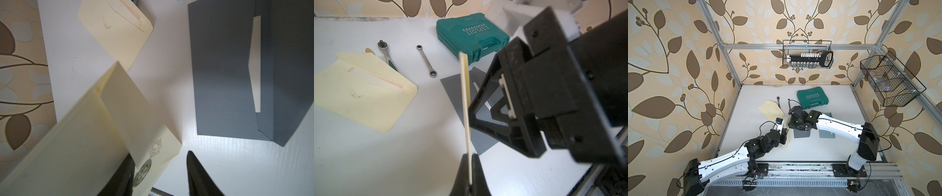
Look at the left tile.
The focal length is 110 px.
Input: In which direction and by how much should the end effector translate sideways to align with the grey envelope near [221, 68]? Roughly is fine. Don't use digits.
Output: Right: one hundred two millimetres.
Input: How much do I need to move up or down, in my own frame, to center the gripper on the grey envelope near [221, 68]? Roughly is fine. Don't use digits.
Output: Up: forty-five millimetres.
